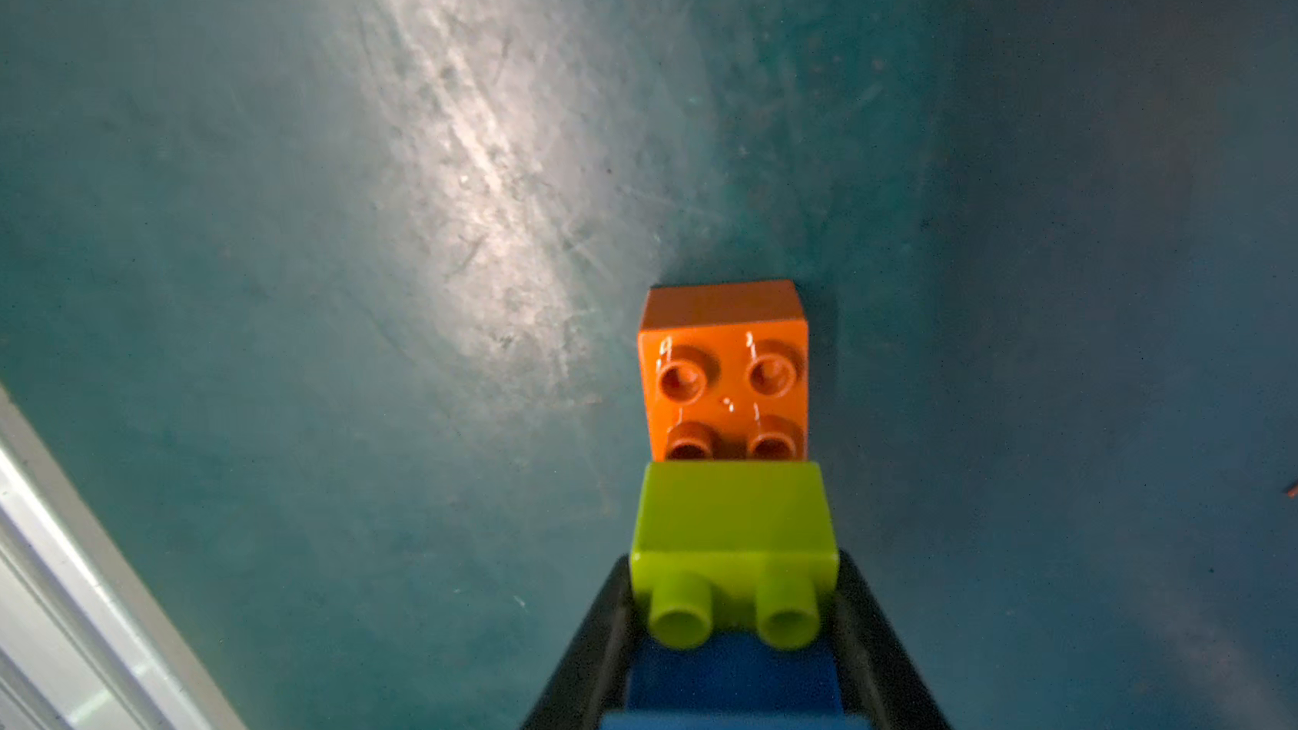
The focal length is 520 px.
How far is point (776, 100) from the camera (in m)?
0.10
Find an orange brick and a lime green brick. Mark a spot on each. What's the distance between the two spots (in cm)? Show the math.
Orange brick: pixel (725, 337), depth ≈ 9.6 cm
Lime green brick: pixel (735, 559), depth ≈ 7.9 cm
Gap in the image plane ≈ 3.1 cm
Depth gap = 9.6 - 7.9 = 1.7 cm
Straight-line distance = √(gap in the image plane² + depth gap²) = √(3.1² + 1.7²) = 3.5 cm
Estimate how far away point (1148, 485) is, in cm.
13.8
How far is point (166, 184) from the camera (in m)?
0.10
